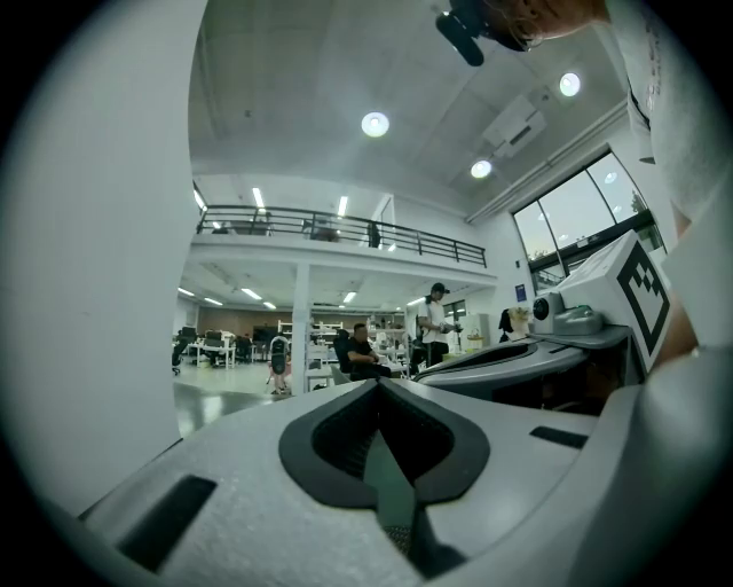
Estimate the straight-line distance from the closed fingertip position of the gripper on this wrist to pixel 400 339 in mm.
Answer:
3701

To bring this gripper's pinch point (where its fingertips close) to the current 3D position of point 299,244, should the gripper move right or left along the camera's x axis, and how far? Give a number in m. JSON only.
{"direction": "left", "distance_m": 1.304}

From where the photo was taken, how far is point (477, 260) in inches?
191.57

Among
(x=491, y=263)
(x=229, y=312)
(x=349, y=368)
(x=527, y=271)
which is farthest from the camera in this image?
(x=229, y=312)

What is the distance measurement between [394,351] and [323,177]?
14.810 ft

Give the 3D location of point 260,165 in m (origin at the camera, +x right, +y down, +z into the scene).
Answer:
(-2.727, -3.150, 3.281)

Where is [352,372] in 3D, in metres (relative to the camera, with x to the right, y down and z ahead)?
(-0.243, 1.058, 2.162)

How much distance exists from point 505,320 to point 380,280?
3510 mm

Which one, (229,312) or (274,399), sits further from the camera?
(229,312)

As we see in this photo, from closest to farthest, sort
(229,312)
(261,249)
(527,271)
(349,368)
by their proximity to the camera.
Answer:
(349,368), (261,249), (527,271), (229,312)

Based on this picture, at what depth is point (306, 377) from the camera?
2.57 m

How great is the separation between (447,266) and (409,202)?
7.370ft

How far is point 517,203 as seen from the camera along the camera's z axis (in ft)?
12.29

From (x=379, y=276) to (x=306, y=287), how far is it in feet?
5.37

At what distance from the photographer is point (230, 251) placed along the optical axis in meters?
2.60

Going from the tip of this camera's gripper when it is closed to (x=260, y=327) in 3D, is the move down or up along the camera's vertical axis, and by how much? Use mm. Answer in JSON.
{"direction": "down", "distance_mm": 1338}

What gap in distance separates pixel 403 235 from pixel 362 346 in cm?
289.9

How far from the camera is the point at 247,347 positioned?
18.906 ft

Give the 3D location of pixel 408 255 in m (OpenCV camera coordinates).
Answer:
(0.818, -0.809, 3.640)

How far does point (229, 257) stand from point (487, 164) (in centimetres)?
600.6

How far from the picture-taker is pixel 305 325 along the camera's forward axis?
9.162 ft

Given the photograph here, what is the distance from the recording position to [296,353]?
2639mm

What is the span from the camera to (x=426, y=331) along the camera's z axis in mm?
2444

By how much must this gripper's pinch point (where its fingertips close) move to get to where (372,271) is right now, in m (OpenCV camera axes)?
(0.039, -0.487, 3.372)

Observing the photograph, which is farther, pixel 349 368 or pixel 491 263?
pixel 491 263

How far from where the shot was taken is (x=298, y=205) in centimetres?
550.9
